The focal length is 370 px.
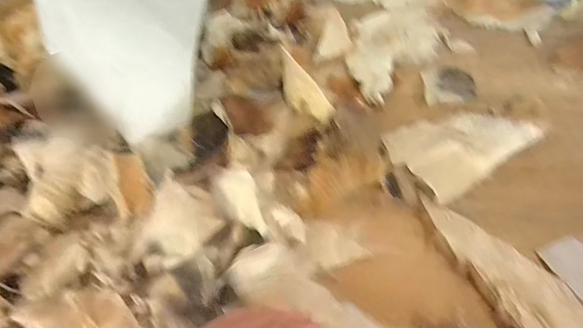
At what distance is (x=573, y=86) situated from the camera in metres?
0.625

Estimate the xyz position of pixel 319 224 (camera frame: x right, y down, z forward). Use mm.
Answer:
(37, 80, 491)

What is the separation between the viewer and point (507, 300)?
43.0 cm

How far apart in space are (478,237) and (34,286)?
1.738ft

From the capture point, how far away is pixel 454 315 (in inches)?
17.02

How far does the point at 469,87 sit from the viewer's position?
2.015 feet

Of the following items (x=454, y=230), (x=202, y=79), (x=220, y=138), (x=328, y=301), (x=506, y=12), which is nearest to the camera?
(x=328, y=301)

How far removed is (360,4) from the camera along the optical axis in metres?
0.812

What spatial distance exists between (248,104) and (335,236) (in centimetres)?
23.3

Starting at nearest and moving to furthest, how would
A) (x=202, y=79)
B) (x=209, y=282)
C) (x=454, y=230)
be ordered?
(x=209, y=282)
(x=454, y=230)
(x=202, y=79)

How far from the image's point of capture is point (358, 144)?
20.58 inches

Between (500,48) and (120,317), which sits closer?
(120,317)

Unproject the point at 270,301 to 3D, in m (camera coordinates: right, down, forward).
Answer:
(-0.021, 0.140, 0.377)

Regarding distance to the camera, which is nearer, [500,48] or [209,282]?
[209,282]

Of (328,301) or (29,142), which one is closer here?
(328,301)

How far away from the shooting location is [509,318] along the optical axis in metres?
0.418

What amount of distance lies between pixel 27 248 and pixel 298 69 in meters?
0.436

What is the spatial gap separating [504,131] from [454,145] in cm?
7.7

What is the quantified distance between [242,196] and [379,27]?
475mm

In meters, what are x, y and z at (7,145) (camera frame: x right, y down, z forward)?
(-0.383, -0.024, 0.485)

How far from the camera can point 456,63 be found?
2.237ft

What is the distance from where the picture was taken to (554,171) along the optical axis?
0.546m

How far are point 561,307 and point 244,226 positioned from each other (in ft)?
1.256
